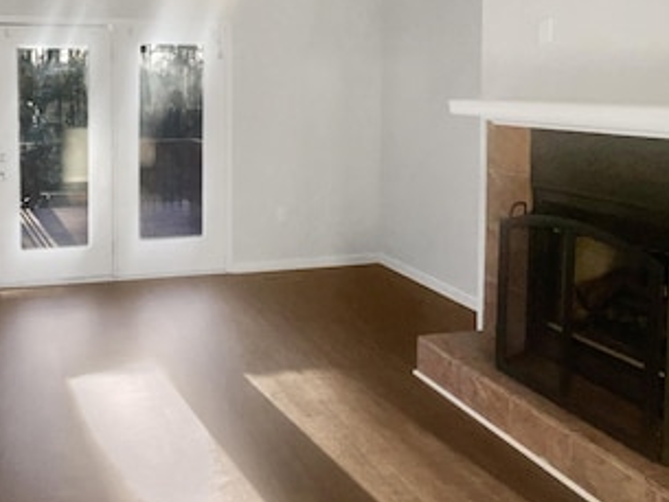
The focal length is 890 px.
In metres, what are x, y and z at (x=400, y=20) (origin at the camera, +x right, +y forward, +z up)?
(0.52, 7.35, 1.87)

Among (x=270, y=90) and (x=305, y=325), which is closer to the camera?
(x=305, y=325)

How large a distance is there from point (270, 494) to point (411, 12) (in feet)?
15.7

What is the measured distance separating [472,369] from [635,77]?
1.47m

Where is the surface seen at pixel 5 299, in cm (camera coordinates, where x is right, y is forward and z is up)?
(-243, 639, -36)

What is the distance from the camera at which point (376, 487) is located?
3409 millimetres

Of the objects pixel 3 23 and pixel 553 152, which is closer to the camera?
pixel 553 152

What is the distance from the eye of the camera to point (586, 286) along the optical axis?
382 cm

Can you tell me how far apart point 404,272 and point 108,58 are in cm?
295

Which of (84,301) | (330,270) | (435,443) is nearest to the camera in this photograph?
(435,443)

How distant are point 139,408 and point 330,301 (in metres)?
2.49

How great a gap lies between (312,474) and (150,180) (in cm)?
415

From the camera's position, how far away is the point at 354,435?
3.93 metres

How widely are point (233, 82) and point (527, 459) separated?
4.52 m

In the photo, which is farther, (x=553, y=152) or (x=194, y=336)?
(x=194, y=336)

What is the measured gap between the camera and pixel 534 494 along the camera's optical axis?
3.39m

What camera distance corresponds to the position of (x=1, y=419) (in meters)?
4.02

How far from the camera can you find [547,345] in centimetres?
407

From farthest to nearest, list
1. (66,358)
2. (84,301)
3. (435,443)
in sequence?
(84,301)
(66,358)
(435,443)

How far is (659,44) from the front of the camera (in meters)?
3.40

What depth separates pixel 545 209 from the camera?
4170 millimetres

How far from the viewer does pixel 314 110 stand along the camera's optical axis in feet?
25.0

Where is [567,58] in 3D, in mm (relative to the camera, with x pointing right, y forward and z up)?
(993, 3949, 830)
